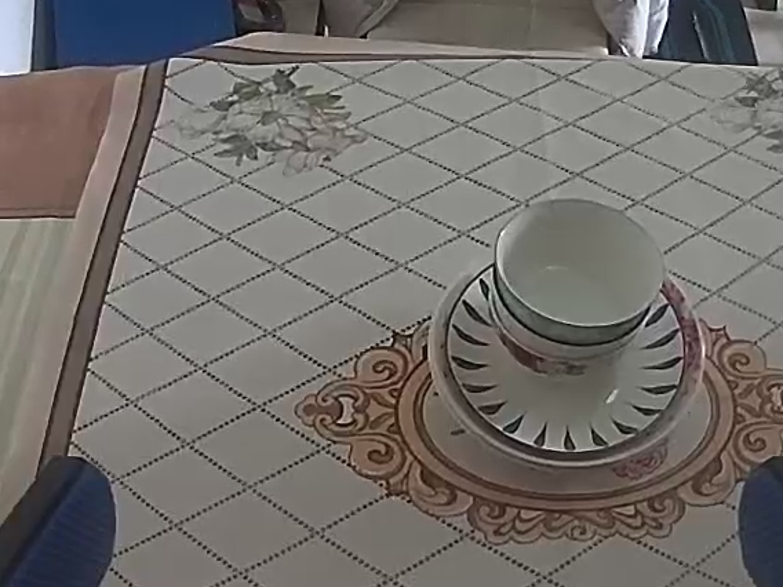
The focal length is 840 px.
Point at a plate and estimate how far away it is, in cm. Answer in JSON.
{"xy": [542, 416], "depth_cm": 60.2}
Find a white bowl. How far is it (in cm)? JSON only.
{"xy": [581, 273], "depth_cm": 57.4}
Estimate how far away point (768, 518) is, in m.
0.107
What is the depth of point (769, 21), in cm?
207.9
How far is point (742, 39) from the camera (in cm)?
182.2
